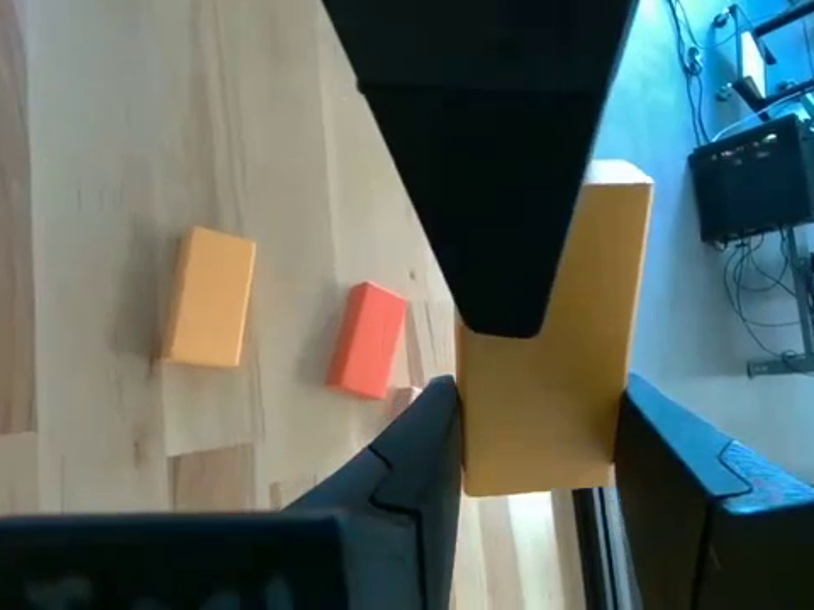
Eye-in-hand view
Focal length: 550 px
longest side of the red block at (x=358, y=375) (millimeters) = 61
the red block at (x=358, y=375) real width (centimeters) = 3.2
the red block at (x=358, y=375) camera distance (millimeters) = 294
